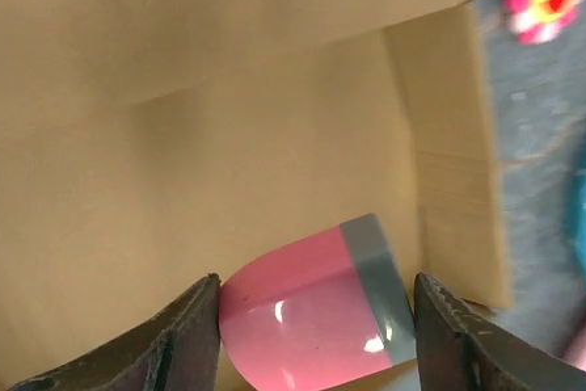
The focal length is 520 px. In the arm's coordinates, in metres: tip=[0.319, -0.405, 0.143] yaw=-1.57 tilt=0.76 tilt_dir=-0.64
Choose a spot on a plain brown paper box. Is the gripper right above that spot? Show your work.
Plain brown paper box: at (159, 112)
Where the gripper would land: (320, 289)
Gap right in the image ≈ -0.014 m
Gap up in the image ≈ 0.043 m
Image right, in the arm's axes = (cos(yaw), sin(yaw)) = (cos(-1.57), sin(-1.57)) = (0.001, -1.000)
Image up, in the arm's axes = (-sin(yaw), cos(yaw)) = (1.000, 0.001)
Move = gap right × image right + gap up × image up = -0.014 × (0.001, -1.000) + 0.043 × (1.000, 0.001) = (0.043, 0.014) m
New position = tip + move = (0.319, -0.405) + (0.043, 0.014) = (0.362, -0.391) m
Length of the move = √(0.043² + 0.014²) = 0.045 m
Lined up (within 0.02 m)? 0.045 ≥ 0.02, so no
